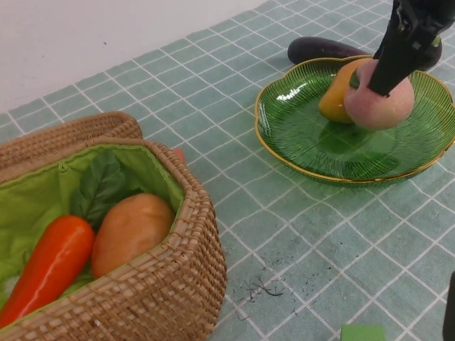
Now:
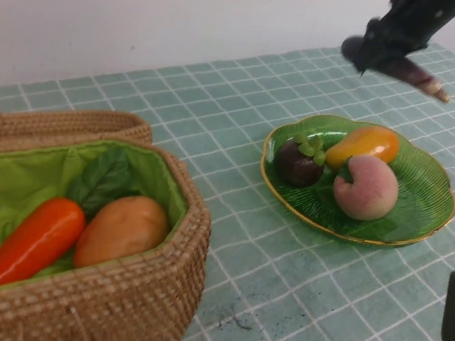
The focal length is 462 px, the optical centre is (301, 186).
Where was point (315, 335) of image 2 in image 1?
[345, 285]
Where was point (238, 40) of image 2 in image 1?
[205, 7]
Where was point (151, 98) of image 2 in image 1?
[136, 90]
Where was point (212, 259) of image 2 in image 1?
[229, 236]
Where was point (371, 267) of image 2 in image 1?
[387, 204]
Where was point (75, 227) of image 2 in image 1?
[85, 240]
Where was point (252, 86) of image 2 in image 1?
[231, 50]
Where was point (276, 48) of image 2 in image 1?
[246, 3]
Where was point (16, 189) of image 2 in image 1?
[22, 218]
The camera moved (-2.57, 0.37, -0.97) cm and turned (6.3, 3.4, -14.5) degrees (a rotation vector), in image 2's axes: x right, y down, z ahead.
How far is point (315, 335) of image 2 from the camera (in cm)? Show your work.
Match in image 1: (345, 285)
Lens distortion: small
Corrected for the turn = (345, 285) rotated by (-6.3, -3.4, 14.5) degrees = (285, 344)
Parallax in x = 285 - 315 = -30 px
Pixels from centre = 285 - 301 = -16 px
Depth = (focal length * move right - pixels from centre * move ahead) / parallax = (462 * (-2.57) - (-16) * (-0.97)) / (-30) = (-1187.34 - 15.52) / (-30) = -1202.86 / (-30) = 40.1 cm
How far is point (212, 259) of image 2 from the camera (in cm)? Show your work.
Match in image 1: (229, 236)
Lens distortion: small
Corrected for the turn = (229, 236) rotated by (-6.3, -3.4, 14.5) degrees = (182, 265)
Parallax in x = 182 - 212 = -30 px
Pixels from centre = 182 - 301 = -119 px
Depth = (focal length * move right - pixels from centre * move ahead) / parallax = (462 * (-2.57) - (-119) * (-0.97)) / (-30) = (-1187.34 - 115.43) / (-30) = -1302.77 / (-30) = 43.4 cm
